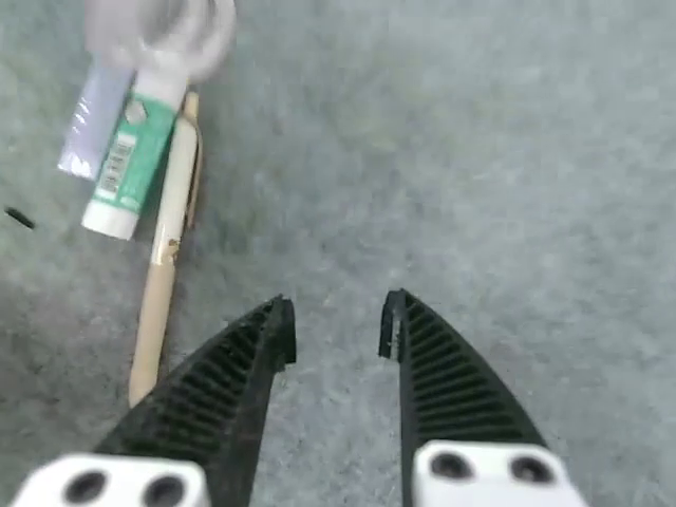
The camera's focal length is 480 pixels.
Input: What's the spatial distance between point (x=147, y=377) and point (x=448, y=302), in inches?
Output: 5.5 in
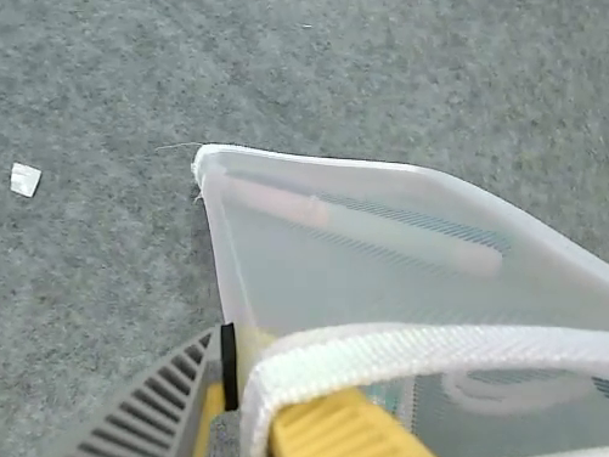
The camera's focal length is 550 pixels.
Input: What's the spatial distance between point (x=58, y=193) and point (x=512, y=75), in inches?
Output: 10.7 in
